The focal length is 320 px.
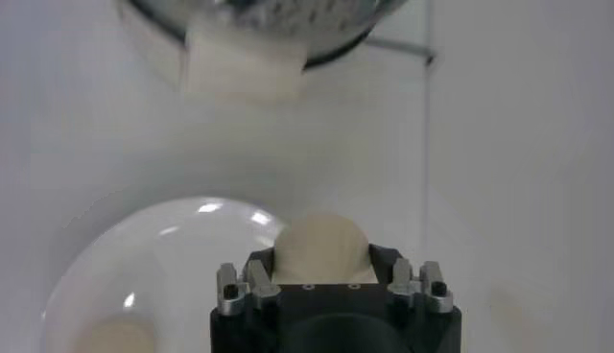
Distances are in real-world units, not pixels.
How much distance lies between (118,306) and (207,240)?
11.3 cm

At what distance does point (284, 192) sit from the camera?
0.408 meters

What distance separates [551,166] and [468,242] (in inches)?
6.39

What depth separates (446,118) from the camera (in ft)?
1.570

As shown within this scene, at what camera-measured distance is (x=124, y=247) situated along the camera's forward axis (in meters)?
0.339

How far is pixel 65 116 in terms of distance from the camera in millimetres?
331

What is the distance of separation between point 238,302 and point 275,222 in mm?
242

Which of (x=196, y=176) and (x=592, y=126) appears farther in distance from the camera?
(x=592, y=126)

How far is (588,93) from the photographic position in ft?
1.505

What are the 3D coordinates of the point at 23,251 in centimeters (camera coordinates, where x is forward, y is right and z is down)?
(31.4, -28.7, 7.0)

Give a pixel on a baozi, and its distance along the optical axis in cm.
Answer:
[321, 248], 22.0 cm

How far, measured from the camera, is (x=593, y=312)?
39.9 cm

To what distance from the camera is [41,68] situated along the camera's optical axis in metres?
0.326

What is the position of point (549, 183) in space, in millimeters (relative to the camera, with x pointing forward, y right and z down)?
(443, 340, 2)

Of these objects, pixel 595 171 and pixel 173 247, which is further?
pixel 595 171

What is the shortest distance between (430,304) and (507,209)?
0.377 m

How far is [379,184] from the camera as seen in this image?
46.0cm
